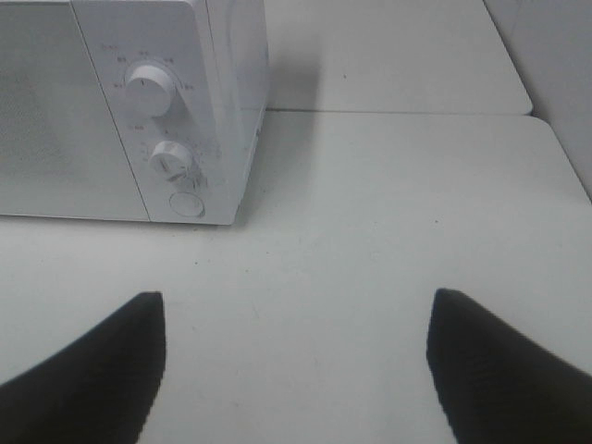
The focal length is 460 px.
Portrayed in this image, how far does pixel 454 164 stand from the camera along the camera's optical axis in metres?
0.58

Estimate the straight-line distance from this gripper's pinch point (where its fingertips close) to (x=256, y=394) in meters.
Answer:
0.29

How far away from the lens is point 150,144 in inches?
16.78

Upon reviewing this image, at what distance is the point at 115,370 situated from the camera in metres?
0.09

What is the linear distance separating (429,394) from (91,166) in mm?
372

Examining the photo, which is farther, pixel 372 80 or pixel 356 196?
pixel 372 80

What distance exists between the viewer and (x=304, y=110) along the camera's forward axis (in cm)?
67.8

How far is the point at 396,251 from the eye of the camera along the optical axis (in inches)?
19.08

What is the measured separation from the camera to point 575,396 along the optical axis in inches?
2.82

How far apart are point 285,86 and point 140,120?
354 mm

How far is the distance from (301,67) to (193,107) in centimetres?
40.6

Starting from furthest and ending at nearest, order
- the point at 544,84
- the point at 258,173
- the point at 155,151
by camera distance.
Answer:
the point at 544,84 > the point at 258,173 > the point at 155,151

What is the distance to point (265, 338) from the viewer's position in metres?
0.42

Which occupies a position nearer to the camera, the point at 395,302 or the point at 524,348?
the point at 524,348

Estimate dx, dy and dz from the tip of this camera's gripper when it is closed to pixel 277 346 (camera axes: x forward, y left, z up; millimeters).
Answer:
(292, 17, -96)

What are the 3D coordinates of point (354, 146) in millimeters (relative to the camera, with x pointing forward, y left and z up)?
(614, -78, 77)

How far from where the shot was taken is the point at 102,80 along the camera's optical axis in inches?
15.05

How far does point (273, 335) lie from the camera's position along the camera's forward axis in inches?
16.57

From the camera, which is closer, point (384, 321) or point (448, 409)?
point (448, 409)

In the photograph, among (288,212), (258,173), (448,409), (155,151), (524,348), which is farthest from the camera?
(258,173)

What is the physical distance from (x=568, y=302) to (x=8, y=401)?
0.48 meters

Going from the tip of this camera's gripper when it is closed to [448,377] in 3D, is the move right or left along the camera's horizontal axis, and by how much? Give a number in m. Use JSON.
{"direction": "right", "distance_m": 0.035}

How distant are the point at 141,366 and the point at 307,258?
0.38 metres

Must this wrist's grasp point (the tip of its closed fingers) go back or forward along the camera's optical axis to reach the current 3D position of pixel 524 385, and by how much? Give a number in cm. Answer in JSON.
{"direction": "back", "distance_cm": 4.3}

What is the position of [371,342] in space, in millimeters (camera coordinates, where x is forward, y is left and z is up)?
(412, -67, -123)

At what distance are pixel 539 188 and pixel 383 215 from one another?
0.19 metres

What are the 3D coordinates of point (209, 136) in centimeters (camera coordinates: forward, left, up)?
(41.3, 7.7, 6.1)
